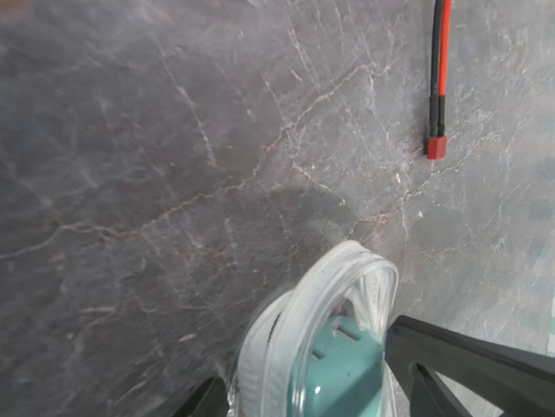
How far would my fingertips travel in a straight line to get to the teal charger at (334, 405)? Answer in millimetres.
About 8 millimetres

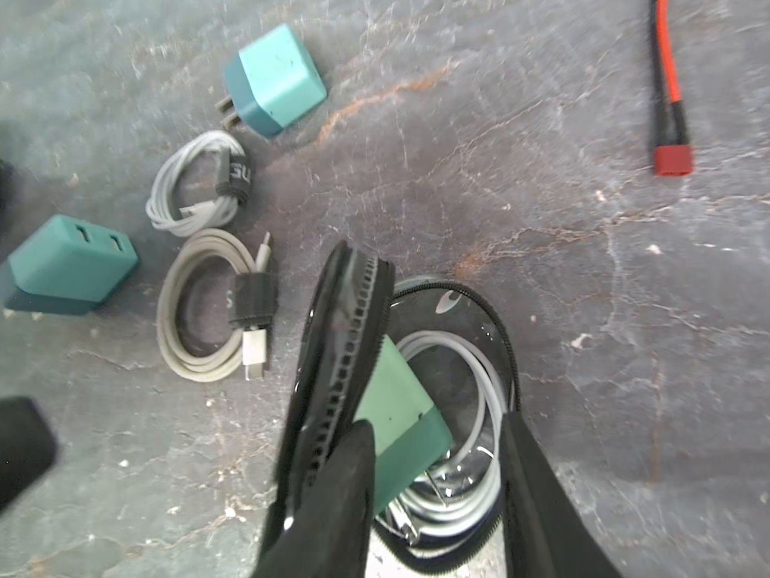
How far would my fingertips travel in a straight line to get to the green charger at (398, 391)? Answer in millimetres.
About 41 millimetres

